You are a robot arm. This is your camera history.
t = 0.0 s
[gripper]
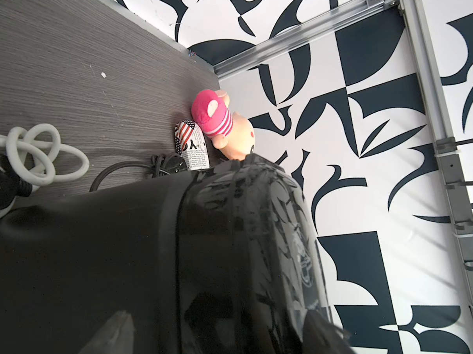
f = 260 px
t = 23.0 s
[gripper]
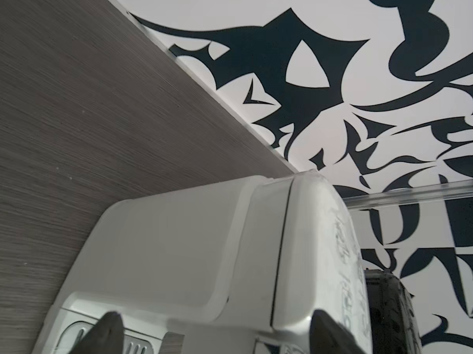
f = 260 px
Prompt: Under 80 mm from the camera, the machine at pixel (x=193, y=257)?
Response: no

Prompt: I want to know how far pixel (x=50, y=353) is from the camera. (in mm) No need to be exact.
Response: The distance between the lens and pixel (x=50, y=353) is 197 mm.

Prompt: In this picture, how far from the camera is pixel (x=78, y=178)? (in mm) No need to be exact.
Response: Seen from the camera, pixel (x=78, y=178) lies at a depth of 261 mm.

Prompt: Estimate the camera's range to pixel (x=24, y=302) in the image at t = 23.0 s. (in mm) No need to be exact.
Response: The camera is separated from pixel (x=24, y=302) in the image at t = 23.0 s by 206 mm.

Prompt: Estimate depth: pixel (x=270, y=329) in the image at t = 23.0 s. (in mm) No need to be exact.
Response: The scene depth at pixel (x=270, y=329) in the image at t = 23.0 s is 118 mm.

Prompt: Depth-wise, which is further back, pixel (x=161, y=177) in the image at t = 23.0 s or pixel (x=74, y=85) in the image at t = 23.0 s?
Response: Checking pixel (x=161, y=177) in the image at t = 23.0 s against pixel (x=74, y=85) in the image at t = 23.0 s, the farther from the camera turns out to be pixel (x=161, y=177) in the image at t = 23.0 s.

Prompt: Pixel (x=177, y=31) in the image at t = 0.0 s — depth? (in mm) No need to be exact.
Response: Pixel (x=177, y=31) in the image at t = 0.0 s sits 551 mm from the camera.

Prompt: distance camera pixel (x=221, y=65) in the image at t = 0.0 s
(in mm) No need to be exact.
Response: From where the picture was taken, pixel (x=221, y=65) in the image at t = 0.0 s is about 754 mm away.

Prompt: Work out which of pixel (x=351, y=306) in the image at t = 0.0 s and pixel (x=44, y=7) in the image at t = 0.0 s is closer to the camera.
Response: Of pixel (x=351, y=306) in the image at t = 0.0 s and pixel (x=44, y=7) in the image at t = 0.0 s, the one in front from the camera's view is pixel (x=44, y=7) in the image at t = 0.0 s.

